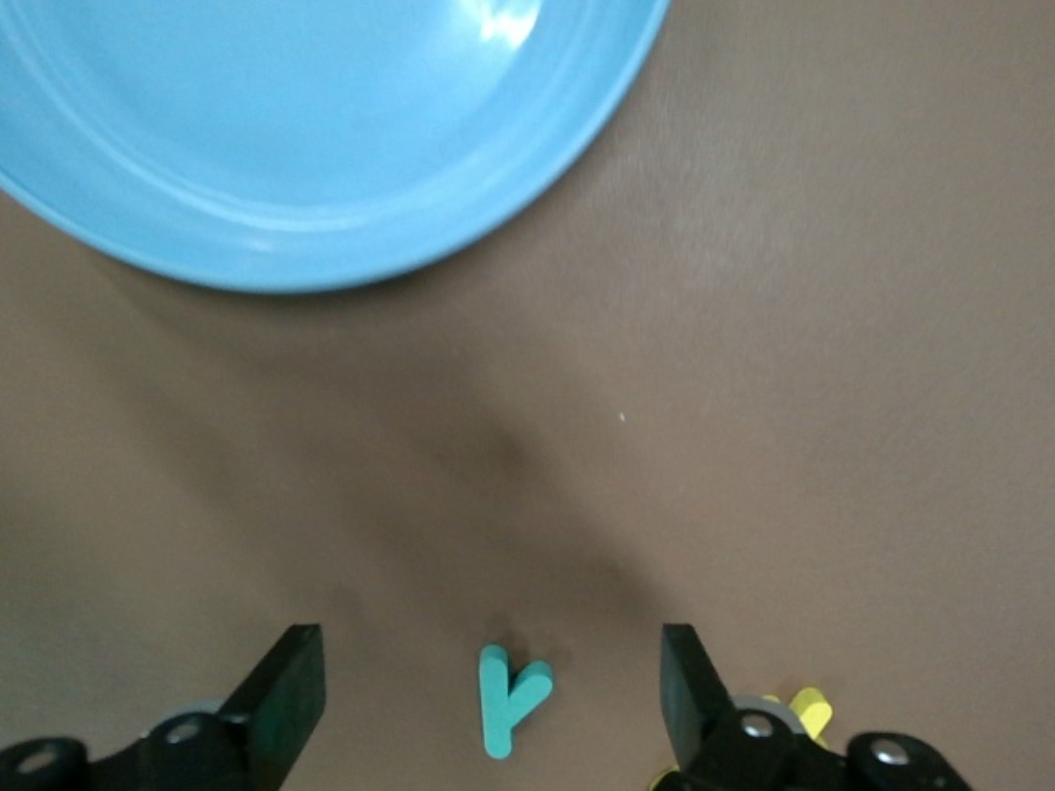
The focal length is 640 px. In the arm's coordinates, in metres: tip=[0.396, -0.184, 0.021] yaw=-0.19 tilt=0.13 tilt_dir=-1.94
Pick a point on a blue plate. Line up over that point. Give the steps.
Blue plate: at (228, 144)
Where the gripper would land: (501, 584)
Offset right in the picture ≈ -0.069 m
Offset up in the picture ≈ 0.128 m
Picture right, in the arm's axes = (cos(yaw), sin(yaw)) = (cos(-0.19), sin(-0.19)) = (0.982, -0.189)
Picture up, in the arm's axes = (-sin(yaw), cos(yaw)) = (0.189, 0.982)
Move = offset right × picture right + offset up × picture up = -0.069 × (0.982, -0.189) + 0.128 × (0.189, 0.982) = (-0.044, 0.139) m
Goal = tip + move = (0.396, -0.184) + (-0.044, 0.139) = (0.352, -0.045) m
Distance to move = √((-0.044)² + 0.139²) = 0.146 m
Already lined up (within 0.02 m)? 0.146 ≥ 0.02, so no
